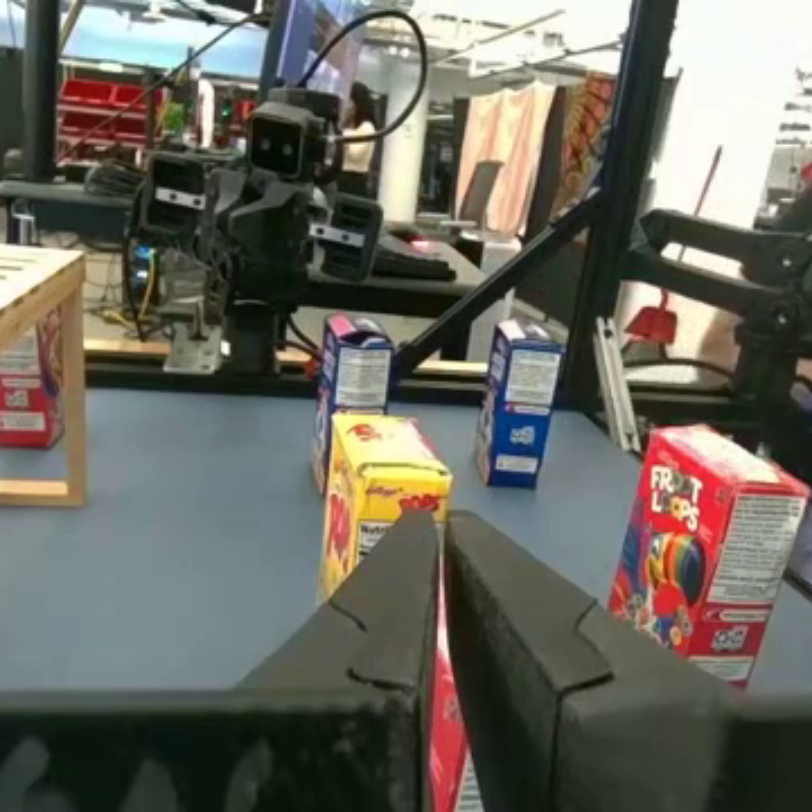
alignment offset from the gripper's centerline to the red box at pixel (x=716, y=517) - right by 5.9 inches / down by 4.2 inches
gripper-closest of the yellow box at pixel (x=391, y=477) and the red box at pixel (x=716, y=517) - the yellow box
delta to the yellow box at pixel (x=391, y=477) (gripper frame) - left by 0.1 inches / down by 2.9 inches / forward by 7.1 inches
